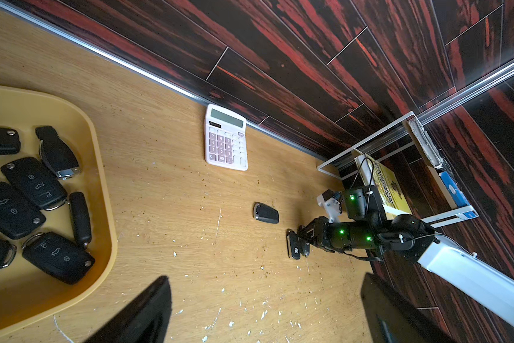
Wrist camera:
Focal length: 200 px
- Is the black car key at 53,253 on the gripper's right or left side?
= left
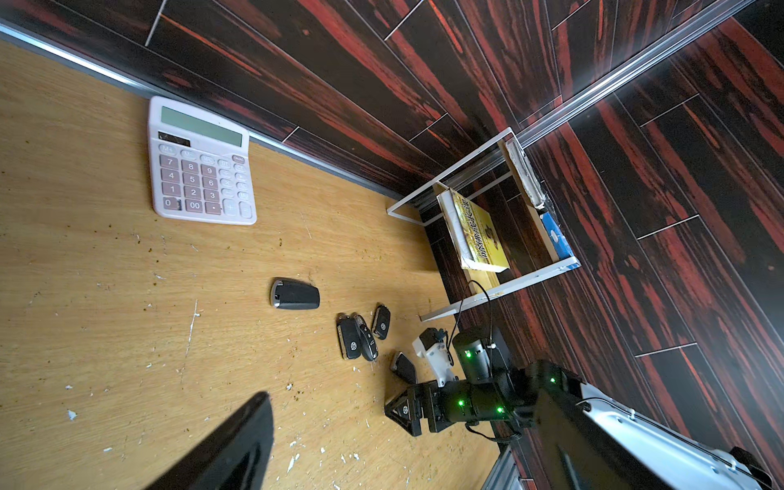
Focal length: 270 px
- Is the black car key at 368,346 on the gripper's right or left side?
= left
